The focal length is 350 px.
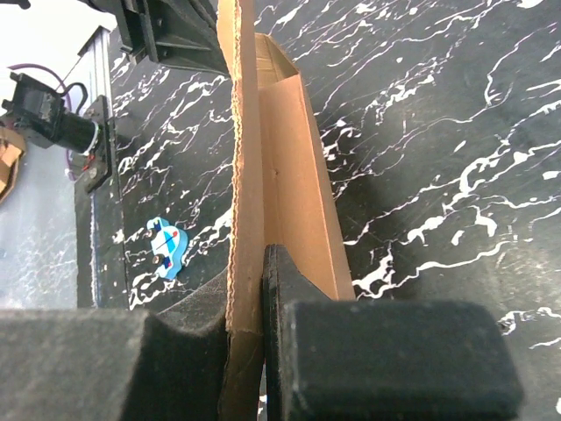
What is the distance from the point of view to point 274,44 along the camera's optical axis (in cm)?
27.7

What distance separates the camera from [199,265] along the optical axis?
15.14 inches

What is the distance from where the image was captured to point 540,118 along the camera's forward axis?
230mm

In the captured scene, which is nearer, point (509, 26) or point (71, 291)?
point (509, 26)

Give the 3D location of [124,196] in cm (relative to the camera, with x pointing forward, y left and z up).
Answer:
(51.6, 23.6, 2.7)

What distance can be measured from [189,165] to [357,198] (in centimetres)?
23.9

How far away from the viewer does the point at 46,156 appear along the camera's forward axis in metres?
0.755

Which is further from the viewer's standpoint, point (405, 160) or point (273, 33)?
point (273, 33)

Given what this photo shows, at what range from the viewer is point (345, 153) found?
0.312 meters

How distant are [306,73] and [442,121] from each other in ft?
0.520

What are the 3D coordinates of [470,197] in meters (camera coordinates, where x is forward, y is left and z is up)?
(0.243, -0.134, 0.011)

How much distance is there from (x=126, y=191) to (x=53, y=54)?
19.77 inches

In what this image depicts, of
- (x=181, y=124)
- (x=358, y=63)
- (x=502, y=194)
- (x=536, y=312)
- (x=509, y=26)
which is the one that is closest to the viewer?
(x=536, y=312)

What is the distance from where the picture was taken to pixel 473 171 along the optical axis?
24.6 cm

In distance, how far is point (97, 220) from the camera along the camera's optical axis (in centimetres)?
55.0

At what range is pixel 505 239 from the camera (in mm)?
224

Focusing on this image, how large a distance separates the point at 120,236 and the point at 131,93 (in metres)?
0.257

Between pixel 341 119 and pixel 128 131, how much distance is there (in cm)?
39.0

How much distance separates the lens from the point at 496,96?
0.250 m

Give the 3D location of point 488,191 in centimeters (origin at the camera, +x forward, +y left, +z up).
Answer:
(23.7, -14.4, 1.5)

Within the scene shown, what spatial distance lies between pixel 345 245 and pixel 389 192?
0.056 metres

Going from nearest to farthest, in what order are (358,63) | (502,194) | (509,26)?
(502,194)
(509,26)
(358,63)

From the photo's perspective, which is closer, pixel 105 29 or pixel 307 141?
pixel 307 141
